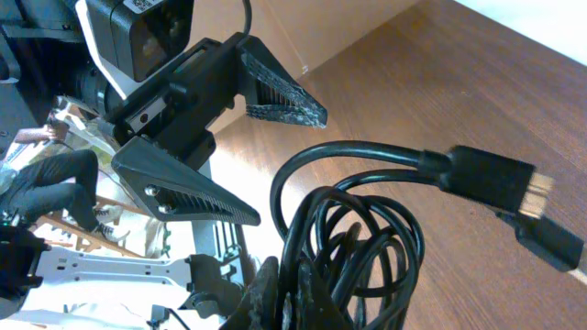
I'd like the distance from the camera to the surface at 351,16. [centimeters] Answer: 82.7 centimeters or so.
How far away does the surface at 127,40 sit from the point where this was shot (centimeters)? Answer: Estimated at 13.4 centimeters.
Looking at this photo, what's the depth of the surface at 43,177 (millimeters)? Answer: Around 1598 millimeters.
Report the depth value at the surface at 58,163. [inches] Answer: It's roughly 65.2 inches from the lens.
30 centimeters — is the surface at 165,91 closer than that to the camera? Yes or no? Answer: yes
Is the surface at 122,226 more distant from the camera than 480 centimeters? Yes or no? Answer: no
